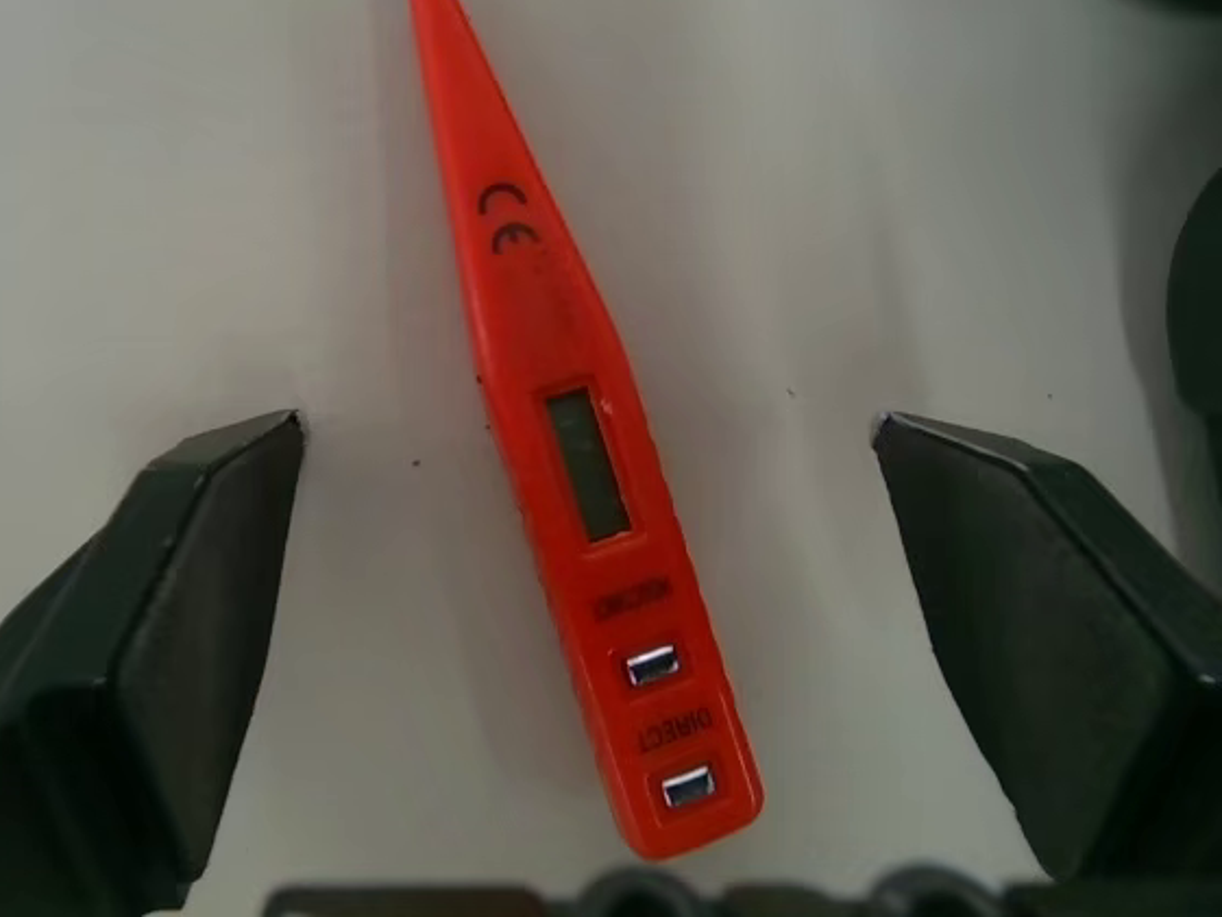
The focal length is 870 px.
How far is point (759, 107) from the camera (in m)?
0.109
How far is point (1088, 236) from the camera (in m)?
0.116
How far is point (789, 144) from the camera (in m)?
0.110
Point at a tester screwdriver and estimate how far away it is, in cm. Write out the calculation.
Pixel: (571, 414)
Opposite edges: (480, 379), (617, 335)
Size in pixels = sqrt((617 - 480)^2 + (379 - 335)^2) = 144 px
Real size ≈ 1.6 cm
Distance from the camera = focal length * real size / size in pixels = 870 * 1.6 / 144 = 9.7 cm
